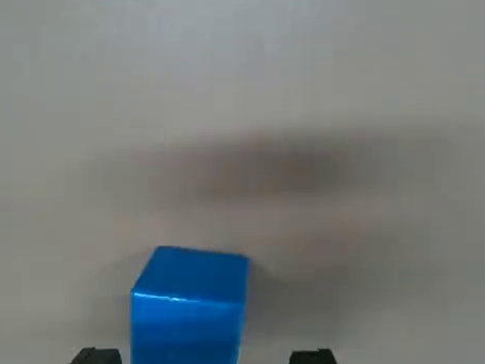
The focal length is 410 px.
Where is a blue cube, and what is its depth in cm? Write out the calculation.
Location: (190, 292)
Endpoints: (131, 309), (243, 323)
Size in pixels = √((243 − 131)² + (323 − 309)²) = 113 px
True size ≈ 4.8 cm
Distance from the camera = focal length × true size / size in pixels = 410 × 4.8 / 113 = 17.4 cm
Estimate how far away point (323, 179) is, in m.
0.197
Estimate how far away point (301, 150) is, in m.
0.192
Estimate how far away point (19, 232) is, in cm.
21.8
